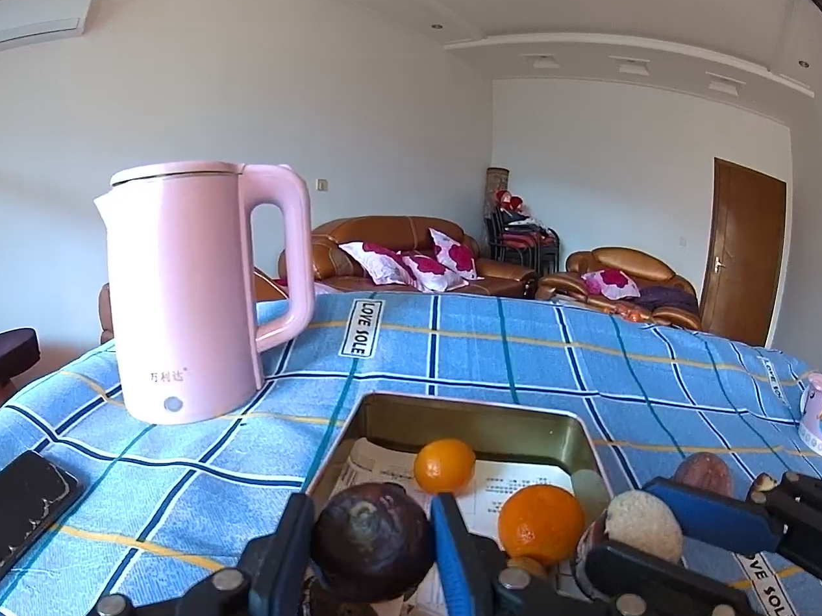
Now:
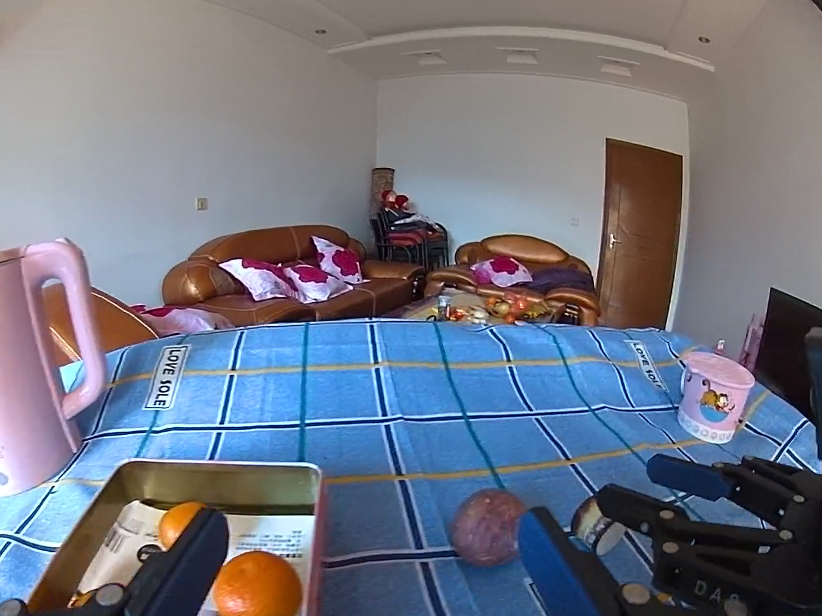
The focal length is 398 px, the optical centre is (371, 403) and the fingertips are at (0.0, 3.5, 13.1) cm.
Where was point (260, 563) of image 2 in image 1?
[555, 493]
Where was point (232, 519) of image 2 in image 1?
[478, 464]
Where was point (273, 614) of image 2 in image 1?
[564, 544]
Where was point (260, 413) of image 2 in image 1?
[468, 372]
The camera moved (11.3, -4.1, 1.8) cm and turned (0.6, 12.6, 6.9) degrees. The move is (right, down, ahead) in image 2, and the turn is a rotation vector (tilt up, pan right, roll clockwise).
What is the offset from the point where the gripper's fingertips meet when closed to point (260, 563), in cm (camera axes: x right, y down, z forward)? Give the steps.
Match in image 1: (555, 493)
Lens distortion: too large to triangulate
Estimated depth ≈ 18.2 cm
Right of the camera ≈ -5.6 cm
Down from the camera ≈ 8.0 cm
From the fingertips = (right, down, depth) − fingertips = (-5.6, 8.0, 18.2) − (0.0, 3.5, 13.1) = (-5.6, 4.5, 5.1) cm
Would the fingertips close on that exact spot? no
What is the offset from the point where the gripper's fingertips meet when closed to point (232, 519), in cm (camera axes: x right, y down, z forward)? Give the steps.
Match in image 1: (478, 464)
Lens distortion: too large to triangulate
Estimated depth ≈ 25.6 cm
Right of the camera ≈ -9.7 cm
Down from the camera ≈ 8.0 cm
From the fingertips = (right, down, depth) − fingertips = (-9.7, 8.0, 25.6) − (0.0, 3.5, 13.1) = (-9.7, 4.5, 12.5) cm
Would the fingertips close on that exact spot? no
